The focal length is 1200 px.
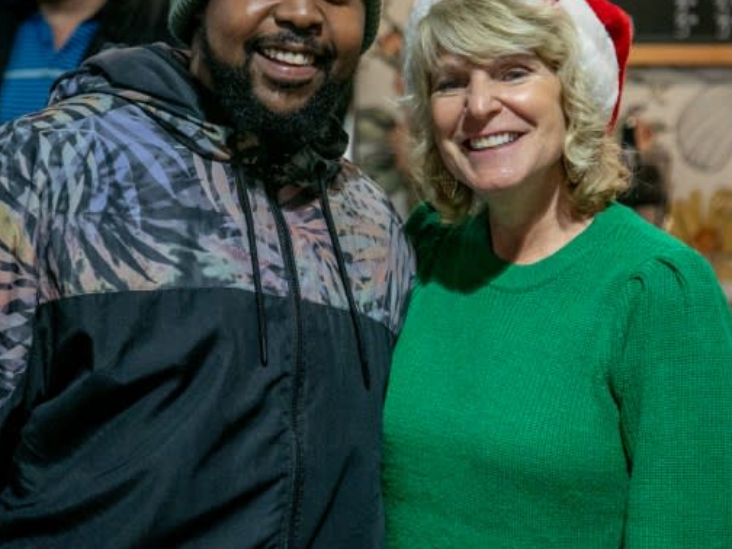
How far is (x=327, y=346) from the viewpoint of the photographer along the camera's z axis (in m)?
1.49

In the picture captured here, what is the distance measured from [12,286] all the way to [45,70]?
1678 mm

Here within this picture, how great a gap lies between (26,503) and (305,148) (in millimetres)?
556

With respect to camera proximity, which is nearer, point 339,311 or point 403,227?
point 339,311

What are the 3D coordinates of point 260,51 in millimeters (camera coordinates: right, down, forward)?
(-133, -281, 1510)

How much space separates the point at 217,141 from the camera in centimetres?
151

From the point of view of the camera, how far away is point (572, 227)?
1632 millimetres

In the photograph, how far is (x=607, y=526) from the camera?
1.47 metres

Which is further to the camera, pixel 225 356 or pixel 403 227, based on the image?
pixel 403 227

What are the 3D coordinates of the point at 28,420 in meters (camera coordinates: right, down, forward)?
(-0.38, 0.16, 1.39)

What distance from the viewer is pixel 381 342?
1616 mm

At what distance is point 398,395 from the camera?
160 centimetres

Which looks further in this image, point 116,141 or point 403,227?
point 403,227

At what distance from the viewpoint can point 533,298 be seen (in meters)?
1.57

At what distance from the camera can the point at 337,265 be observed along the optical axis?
5.08 feet

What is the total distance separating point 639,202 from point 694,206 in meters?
0.27

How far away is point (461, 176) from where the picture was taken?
1.61 metres

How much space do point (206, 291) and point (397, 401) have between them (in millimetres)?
326

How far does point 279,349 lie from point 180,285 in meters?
0.14

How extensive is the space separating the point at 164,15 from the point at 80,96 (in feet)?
4.54

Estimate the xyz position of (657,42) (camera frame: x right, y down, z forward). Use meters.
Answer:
(0.75, -0.60, 3.03)
